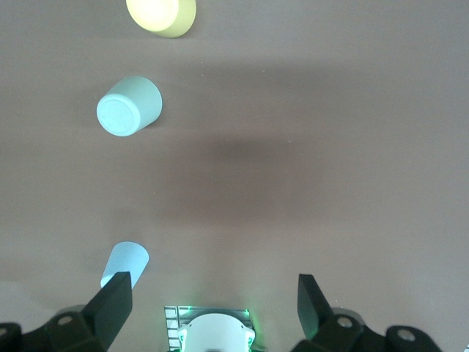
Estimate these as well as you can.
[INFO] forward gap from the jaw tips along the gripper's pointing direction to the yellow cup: 17.8 cm
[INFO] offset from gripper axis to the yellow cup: left 6.3 cm / up 21.8 cm
